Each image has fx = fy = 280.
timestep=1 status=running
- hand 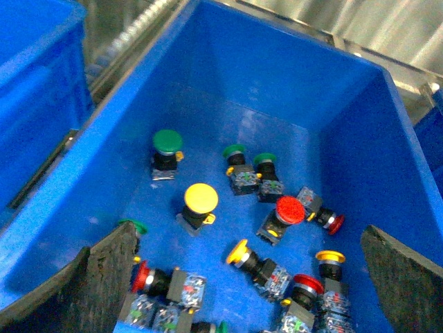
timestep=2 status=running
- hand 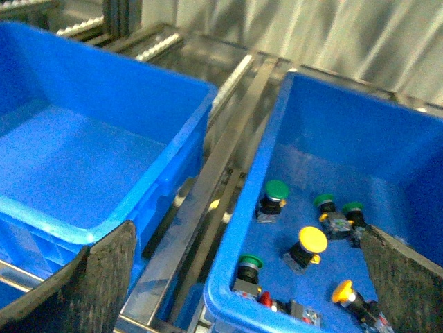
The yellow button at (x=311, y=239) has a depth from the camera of 38.6 cm.
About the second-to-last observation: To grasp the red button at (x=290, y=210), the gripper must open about 4.0 cm.
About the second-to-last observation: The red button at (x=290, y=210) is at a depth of 35.3 cm.
